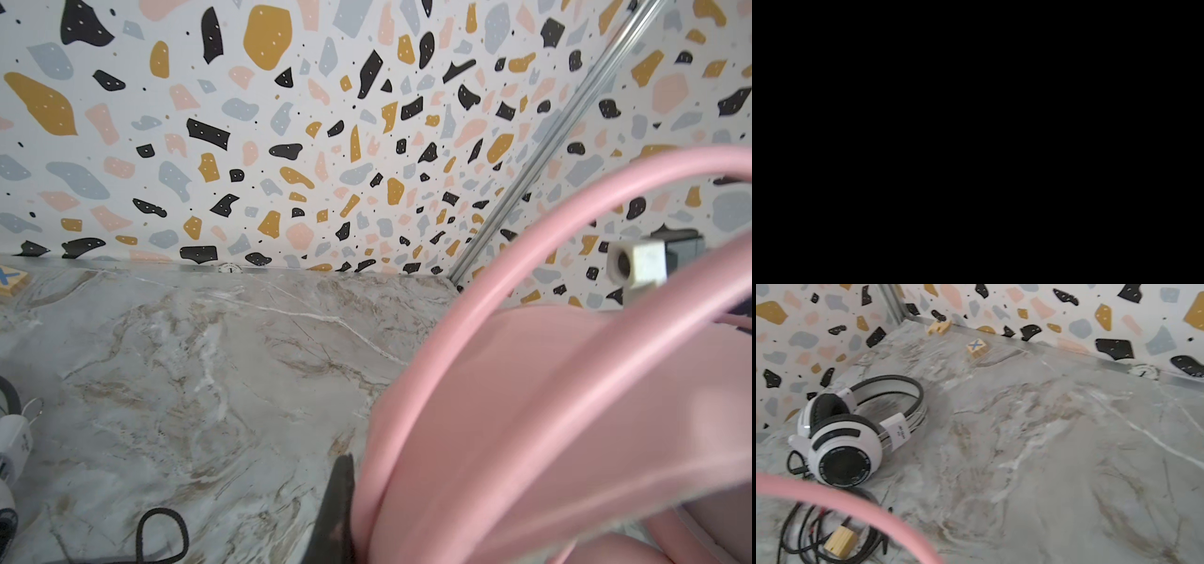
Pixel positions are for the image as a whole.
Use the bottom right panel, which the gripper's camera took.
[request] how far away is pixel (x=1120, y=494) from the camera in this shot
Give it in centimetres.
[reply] The distance from the camera to pixel (x=1120, y=494) is 38.7 cm.
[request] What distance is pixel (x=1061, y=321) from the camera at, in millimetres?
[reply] The camera is separated from pixel (x=1061, y=321) by 561 mm.
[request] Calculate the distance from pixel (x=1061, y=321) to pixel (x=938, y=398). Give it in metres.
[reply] The straight-line distance between pixel (x=1061, y=321) and pixel (x=938, y=398) is 0.230 m.
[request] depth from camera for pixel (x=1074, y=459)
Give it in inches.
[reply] The distance between the lens and pixel (x=1074, y=459) is 17.0 in.
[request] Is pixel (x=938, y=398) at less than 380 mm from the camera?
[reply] no
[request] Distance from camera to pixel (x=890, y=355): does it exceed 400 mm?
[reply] yes
